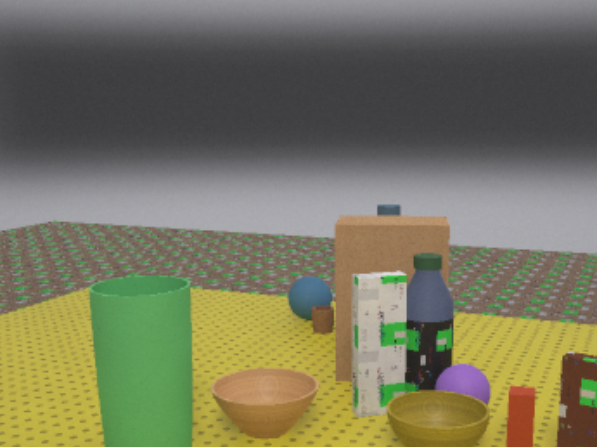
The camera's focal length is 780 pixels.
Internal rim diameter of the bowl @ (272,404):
3.9 inches
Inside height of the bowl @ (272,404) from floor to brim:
1.7 inches
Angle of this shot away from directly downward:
82°
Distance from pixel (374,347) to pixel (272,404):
5.3 inches
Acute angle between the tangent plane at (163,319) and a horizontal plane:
89°
